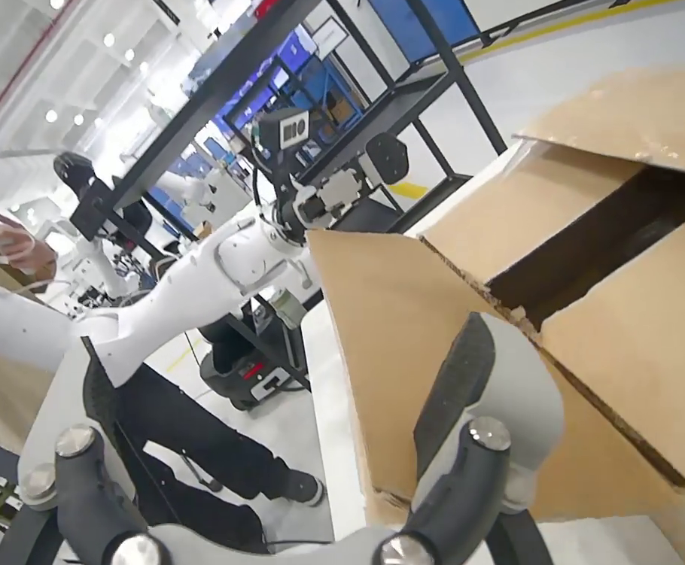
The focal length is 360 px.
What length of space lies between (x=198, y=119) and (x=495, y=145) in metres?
0.724

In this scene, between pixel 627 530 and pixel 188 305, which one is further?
pixel 188 305

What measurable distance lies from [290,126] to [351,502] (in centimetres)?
45.4

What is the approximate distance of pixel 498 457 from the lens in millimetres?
77

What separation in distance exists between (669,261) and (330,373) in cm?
45.2

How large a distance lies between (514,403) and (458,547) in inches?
1.35

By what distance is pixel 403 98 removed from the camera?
0.934 metres

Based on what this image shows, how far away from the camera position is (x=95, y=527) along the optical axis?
5.8cm

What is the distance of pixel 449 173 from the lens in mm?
1265

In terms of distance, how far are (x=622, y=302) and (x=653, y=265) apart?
0.027m

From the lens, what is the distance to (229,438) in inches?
43.65

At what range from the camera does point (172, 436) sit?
987mm

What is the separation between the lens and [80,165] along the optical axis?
132.4 centimetres

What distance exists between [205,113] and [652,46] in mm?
1992

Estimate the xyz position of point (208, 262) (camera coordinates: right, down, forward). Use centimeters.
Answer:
(-20.6, -2.4, 53.8)

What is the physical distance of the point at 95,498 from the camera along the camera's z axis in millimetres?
62

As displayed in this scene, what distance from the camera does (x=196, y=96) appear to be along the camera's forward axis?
711 mm

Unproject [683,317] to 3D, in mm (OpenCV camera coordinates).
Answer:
(171, 18, 194)

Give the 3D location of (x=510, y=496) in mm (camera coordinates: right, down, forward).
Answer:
(37, 48, 82)
